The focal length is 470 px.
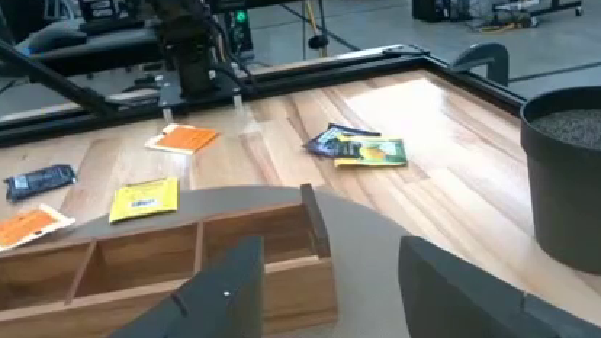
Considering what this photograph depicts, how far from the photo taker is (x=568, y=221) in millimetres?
304

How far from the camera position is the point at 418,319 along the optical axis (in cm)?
9.5

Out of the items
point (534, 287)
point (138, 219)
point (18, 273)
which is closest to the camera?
point (534, 287)

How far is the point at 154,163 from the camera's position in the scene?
56.1 cm

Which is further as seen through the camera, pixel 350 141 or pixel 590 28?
pixel 590 28

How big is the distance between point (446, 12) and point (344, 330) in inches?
192.92

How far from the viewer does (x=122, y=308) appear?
0.272m

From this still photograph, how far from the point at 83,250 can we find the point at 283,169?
0.232 m

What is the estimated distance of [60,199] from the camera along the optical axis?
508 millimetres

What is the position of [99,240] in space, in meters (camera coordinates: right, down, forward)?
(-0.143, 0.050, 0.330)

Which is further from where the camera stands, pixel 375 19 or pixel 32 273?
pixel 375 19

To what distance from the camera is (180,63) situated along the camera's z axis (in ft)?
2.287

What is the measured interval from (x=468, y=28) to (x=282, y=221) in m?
4.383

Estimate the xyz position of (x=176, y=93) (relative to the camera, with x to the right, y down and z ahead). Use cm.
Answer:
(-19.5, -11.8, 73.3)

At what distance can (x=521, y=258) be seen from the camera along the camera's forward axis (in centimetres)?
33.7

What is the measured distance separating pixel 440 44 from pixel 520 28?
924 millimetres

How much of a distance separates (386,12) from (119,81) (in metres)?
4.672

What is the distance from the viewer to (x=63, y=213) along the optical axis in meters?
0.477

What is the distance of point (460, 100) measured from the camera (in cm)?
62.7

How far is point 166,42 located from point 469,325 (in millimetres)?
671

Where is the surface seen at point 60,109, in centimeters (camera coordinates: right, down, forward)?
(-38.9, -9.6, 75.2)

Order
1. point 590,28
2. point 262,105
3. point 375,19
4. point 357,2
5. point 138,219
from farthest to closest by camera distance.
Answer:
1. point 357,2
2. point 375,19
3. point 590,28
4. point 262,105
5. point 138,219

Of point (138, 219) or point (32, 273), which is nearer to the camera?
point (32, 273)
